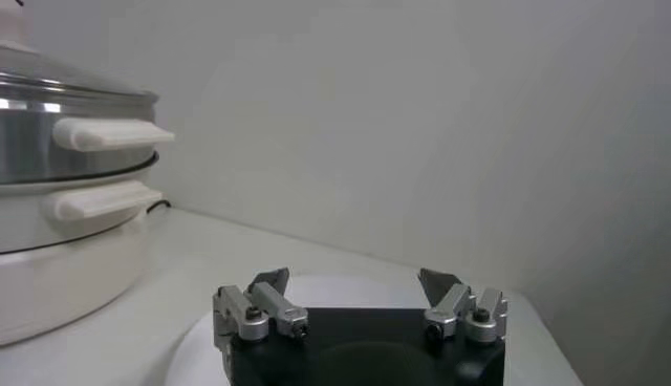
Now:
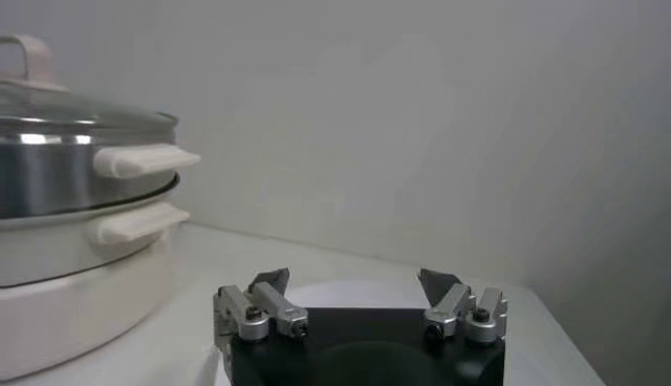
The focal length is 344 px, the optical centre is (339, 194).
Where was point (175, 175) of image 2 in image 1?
[154, 154]
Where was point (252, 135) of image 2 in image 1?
[244, 122]
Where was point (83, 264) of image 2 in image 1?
[40, 240]
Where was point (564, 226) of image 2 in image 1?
[563, 231]
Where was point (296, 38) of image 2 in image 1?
[293, 22]
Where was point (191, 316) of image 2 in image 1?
[162, 302]
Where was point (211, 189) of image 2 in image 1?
[200, 175]
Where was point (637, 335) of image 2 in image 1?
[634, 350]
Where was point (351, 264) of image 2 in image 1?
[338, 260]
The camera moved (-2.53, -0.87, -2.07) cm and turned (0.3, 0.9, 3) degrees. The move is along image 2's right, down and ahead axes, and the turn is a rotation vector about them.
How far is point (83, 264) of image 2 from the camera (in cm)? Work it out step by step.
Same point in image 1: (40, 240)
Lens distortion: small
Corrected for the turn = (40, 240) rotated by (-0.3, -0.9, -3) degrees = (33, 258)
Disparity in x = 33 - 83 = -50 px
Pixels from centre = 33 - 339 = -306 px
Depth = (focal length * move right - pixels from centre * move ahead) / disparity = (344 * (-2.53) - (-306) * (-2.07)) / (-50) = (-870.32 - 633.42) / (-50) = -1503.74 / (-50) = 30.1 cm
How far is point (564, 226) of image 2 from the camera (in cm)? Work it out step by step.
Same point in image 1: (563, 231)
Lens distortion: small
Corrected for the turn = (563, 231) rotated by (-0.3, -0.9, -3) degrees = (557, 221)
Disparity in x = 557 - 564 = -7 px, too small to triangulate
Estimated depth ≈ 55.7 cm
